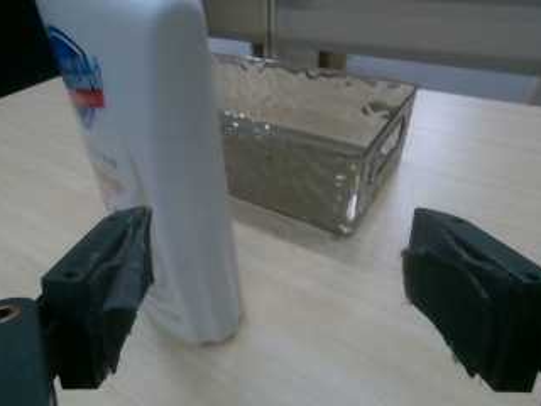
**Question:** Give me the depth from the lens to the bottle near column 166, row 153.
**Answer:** 148 millimeters.

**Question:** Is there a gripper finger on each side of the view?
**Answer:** Yes, there is a dark gripper finger on the left and another on the right.

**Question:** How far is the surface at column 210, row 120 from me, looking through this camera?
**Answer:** Somewhere near 151 millimeters.

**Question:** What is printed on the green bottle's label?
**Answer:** The bottle is white, not green.

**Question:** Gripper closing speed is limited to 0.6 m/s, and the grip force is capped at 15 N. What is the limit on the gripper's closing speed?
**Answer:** The gripper's closing speed is limited to 0.6 m/s.

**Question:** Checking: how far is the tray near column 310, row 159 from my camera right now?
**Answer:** 266 millimeters, roughly.

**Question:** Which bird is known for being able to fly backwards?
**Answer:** The hummingbird

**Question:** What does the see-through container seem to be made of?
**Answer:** Clear tinted plastic or glass

